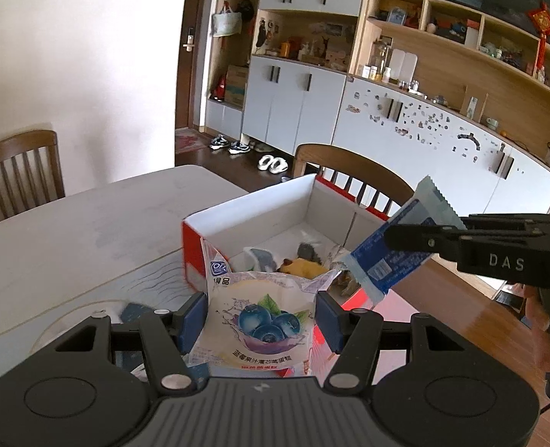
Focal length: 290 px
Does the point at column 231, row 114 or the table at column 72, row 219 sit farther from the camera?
the point at column 231, row 114
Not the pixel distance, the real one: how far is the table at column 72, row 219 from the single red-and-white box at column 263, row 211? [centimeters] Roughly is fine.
38 centimeters
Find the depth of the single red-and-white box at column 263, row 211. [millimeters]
466 millimeters
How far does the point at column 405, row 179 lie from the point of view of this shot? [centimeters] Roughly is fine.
182 centimeters
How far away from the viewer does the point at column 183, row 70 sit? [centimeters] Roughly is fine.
274 centimeters
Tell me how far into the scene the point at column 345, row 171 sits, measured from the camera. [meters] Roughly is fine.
0.93 meters
